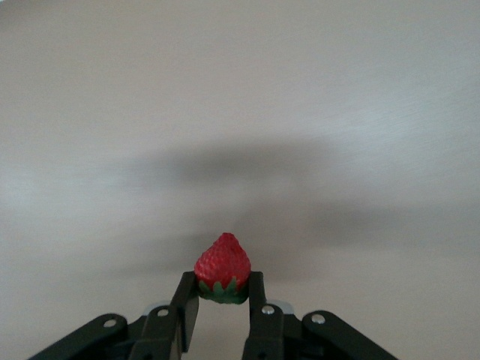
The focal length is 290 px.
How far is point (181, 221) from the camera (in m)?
0.25
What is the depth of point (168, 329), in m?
0.10
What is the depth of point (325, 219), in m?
0.23
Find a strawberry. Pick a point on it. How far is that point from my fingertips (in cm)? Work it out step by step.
Where the fingertips would meet: at (222, 286), depth: about 16.4 cm
Strawberry: at (222, 268), depth: about 14.7 cm
Forward = object depth - fingertip depth = 14.7 - 16.4 = -1.7 cm
Right of the fingertips: about 0.1 cm
Down from the fingertips: about -1.6 cm
Straight-line distance = sqrt(forward^2 + right^2 + down^2) = sqrt((-1.7)^2 + 0.1^2 + (-1.6)^2) = 2.3 cm
